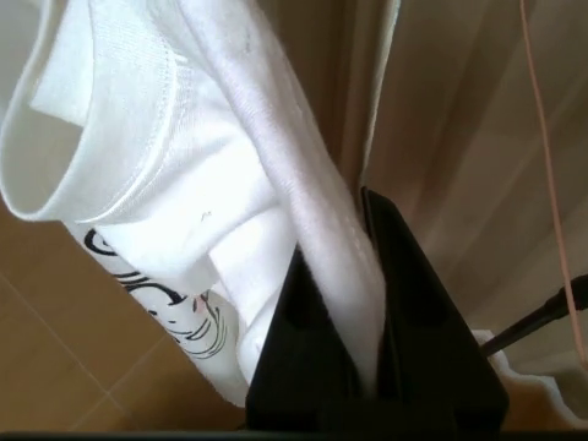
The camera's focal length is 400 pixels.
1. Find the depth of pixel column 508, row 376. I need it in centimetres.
108.5
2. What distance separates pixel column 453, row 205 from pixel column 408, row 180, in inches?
4.4
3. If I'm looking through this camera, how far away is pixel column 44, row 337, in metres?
1.117
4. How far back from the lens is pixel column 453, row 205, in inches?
32.2
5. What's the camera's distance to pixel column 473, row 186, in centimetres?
74.0
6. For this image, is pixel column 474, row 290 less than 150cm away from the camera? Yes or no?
yes
